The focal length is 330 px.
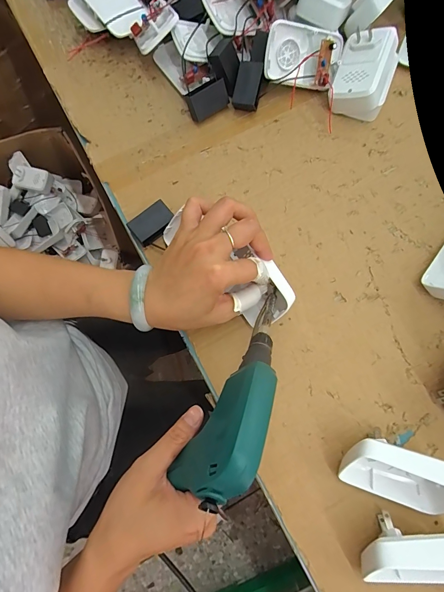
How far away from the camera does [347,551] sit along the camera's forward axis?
0.30 meters

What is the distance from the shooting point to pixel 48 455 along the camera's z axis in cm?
24.9

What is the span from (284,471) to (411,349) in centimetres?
18.3

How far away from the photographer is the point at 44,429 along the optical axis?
0.826ft

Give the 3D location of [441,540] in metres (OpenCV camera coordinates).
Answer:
(0.179, 0.200, 0.267)

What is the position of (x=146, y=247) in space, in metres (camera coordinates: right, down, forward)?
(-0.085, -0.055, 0.369)

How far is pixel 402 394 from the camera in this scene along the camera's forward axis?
0.34 meters

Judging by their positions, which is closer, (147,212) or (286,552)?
(147,212)

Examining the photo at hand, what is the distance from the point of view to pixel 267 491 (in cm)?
31.7

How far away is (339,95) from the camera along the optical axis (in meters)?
0.38

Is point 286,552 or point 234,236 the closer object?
point 234,236

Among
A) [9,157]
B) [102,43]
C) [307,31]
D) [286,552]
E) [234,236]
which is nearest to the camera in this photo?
[234,236]

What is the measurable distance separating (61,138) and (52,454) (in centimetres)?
84.2

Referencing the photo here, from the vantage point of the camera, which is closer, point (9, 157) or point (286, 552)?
point (9, 157)

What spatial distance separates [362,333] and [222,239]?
19.1 centimetres

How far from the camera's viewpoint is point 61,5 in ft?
1.48

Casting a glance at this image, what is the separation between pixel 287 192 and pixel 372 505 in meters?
0.34

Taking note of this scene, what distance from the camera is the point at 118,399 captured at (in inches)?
17.33

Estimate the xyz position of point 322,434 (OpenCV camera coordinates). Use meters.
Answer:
(0.101, 0.139, 0.327)

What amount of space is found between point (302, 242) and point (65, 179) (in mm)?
863

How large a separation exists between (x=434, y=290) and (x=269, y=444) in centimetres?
23.1

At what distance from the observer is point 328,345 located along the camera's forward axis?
1.141ft

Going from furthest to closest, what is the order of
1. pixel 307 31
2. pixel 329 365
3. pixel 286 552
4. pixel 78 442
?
pixel 286 552, pixel 307 31, pixel 329 365, pixel 78 442
